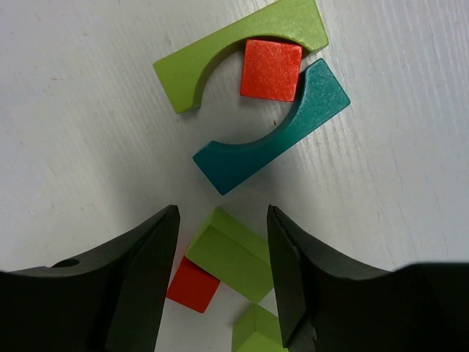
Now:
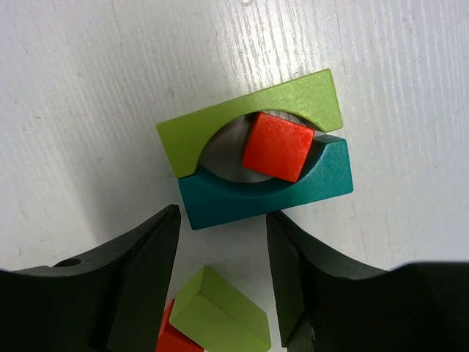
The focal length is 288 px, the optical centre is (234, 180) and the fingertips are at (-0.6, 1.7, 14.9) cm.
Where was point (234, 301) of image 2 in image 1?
[242, 232]
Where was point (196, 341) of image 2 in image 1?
[212, 273]
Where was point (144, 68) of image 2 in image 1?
[141, 20]
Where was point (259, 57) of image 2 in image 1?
out of view
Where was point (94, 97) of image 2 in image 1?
[100, 53]
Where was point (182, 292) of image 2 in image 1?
[197, 233]
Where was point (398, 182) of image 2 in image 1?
[399, 105]
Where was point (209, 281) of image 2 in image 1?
[219, 218]
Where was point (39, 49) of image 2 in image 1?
[49, 15]
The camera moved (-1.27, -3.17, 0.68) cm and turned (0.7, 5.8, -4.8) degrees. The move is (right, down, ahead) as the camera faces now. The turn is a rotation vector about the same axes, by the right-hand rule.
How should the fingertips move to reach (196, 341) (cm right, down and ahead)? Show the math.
Same point in image 1: (212, 273)
Lens distortion: small
Without the rotation = (212, 273) rotated by (-0.7, -5.8, 4.8) degrees = (174, 275)
Parallax in y = 275 - 341 = -66 px
Pixels from centre = 275 - 180 = 95 px
Depth = (focal length × move down - pixels from centre × move ahead) / parallax = (288 × (-3.17) - 95 × 0.68) / (-66) = (-912.96 - 64.6) / (-66) = -977.56 / (-66) = 14.8 cm
Right of the camera = (x - centre x) × depth / focal length = (196 - 234) × 14.8 / 288 = -2.0 cm
Down from the camera = (y - centre y) × depth / focal length = (341 - 180) × 14.8 / 288 = 8.3 cm
From the fingertips = (right, down, depth) - fingertips = (-2.0, 8.3, 14.8) - (-0.6, 1.7, 14.9) = (-1.4, 6.6, -0.1) cm
Between the fingers? no
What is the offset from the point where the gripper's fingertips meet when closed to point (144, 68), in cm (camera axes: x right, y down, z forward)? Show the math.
Same point in image 1: (141, 20)
Lens distortion: small
Without the rotation = (141, 20) rotated by (-0.7, -5.8, 4.8) degrees = (123, 10)
Parallax in y = 10 - 68 = -58 px
Pixels from centre = 10 - 180 = -170 px
Depth = (focal length × move down - pixels from centre × move ahead) / parallax = (288 × (-3.17) - (-170) × 0.68) / (-58) = (-912.96 - (-115.6)) / (-58) = -797.36 / (-58) = 13.7 cm
Right of the camera = (x - centre x) × depth / focal length = (144 - 234) × 13.7 / 288 = -4.3 cm
Down from the camera = (y - centre y) × depth / focal length = (68 - 180) × 13.7 / 288 = -5.3 cm
From the fingertips = (right, down, depth) - fingertips = (-4.3, -5.3, 13.7) - (-0.6, 1.7, 14.9) = (-3.7, -7.0, -1.2) cm
Between the fingers? no
